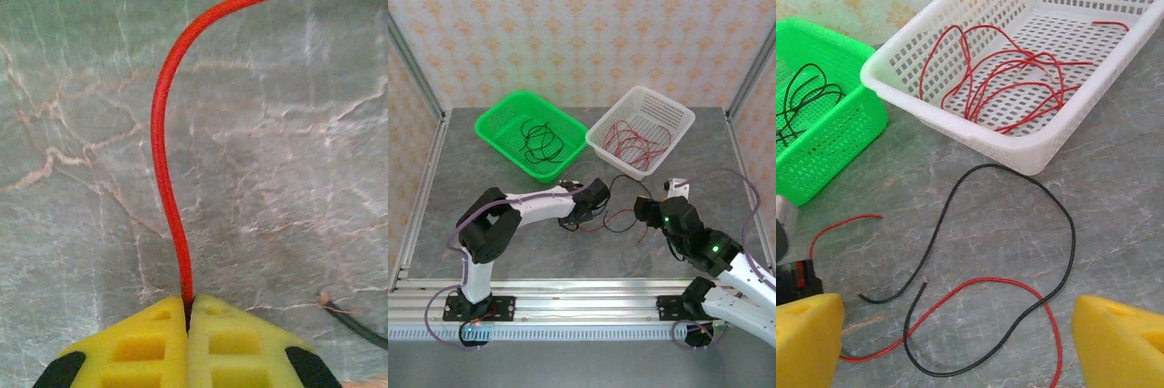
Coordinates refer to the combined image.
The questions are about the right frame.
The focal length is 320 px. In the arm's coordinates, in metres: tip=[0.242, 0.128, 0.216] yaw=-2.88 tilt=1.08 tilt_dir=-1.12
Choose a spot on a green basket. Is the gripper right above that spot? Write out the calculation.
Green basket: at (850, 130)
Going straight down, the gripper lands at: (1042, 368)
Error right in the picture: about -0.198 m
Error up in the picture: about 0.273 m
Picture right, in the arm's axes = (cos(yaw), sin(yaw)) = (cos(-2.88), sin(-2.88)) = (-0.966, -0.259)
Picture up, in the arm's axes = (-sin(yaw), cos(yaw)) = (0.259, -0.966)
Move = error right * picture right + error up * picture up = -0.198 * (-0.966, -0.259) + 0.273 * (0.259, -0.966) = (0.262, -0.212) m
New position = tip + move = (0.242, 0.128) + (0.262, -0.212) = (0.504, -0.084) m
Length of the move = sqrt(0.262^2 + (-0.212)^2) = 0.337 m
Lined up (within 0.02 m)? 0.337 >= 0.02, so no
